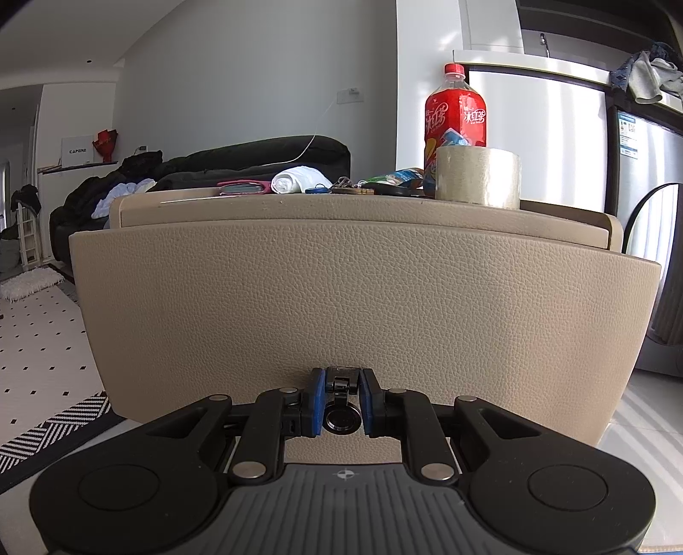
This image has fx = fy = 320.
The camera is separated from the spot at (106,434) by 52.7 cm.
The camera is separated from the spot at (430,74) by 89.8 cm.
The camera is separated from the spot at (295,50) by 155.3 cm.
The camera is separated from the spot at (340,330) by 14.2 cm.
